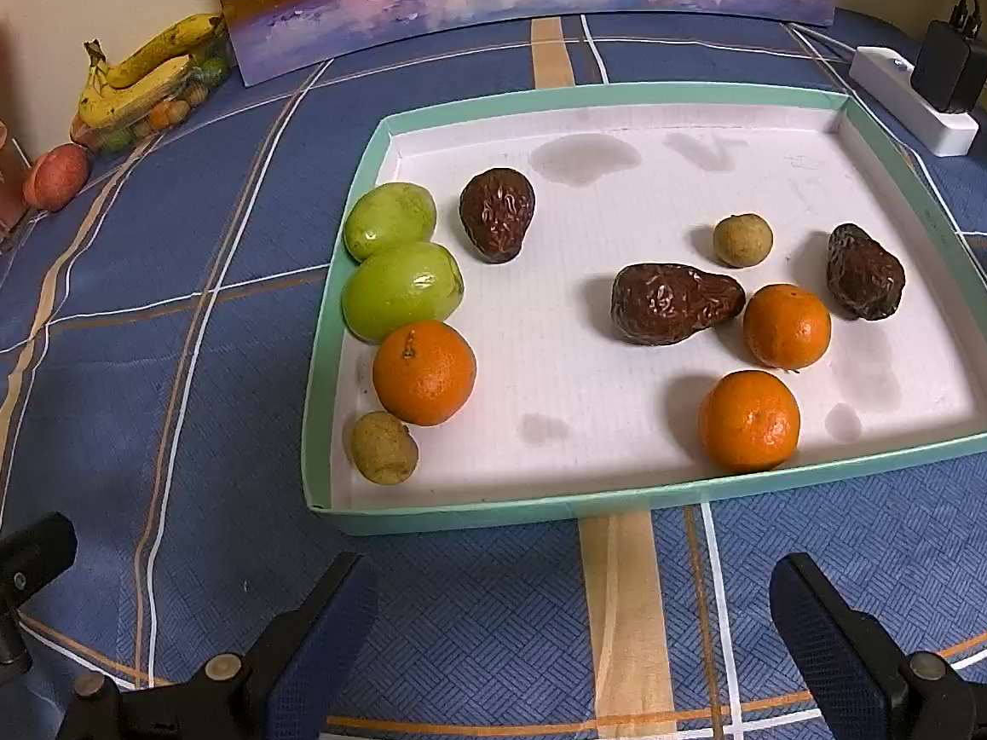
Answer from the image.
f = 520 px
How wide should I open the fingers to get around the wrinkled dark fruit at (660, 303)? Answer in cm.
2.9 cm

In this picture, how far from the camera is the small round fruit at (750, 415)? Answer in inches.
6.4 in

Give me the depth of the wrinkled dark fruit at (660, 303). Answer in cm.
18.7 cm

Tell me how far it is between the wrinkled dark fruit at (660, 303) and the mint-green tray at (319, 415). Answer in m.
0.133 m

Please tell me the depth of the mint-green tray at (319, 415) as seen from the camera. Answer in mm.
179 mm

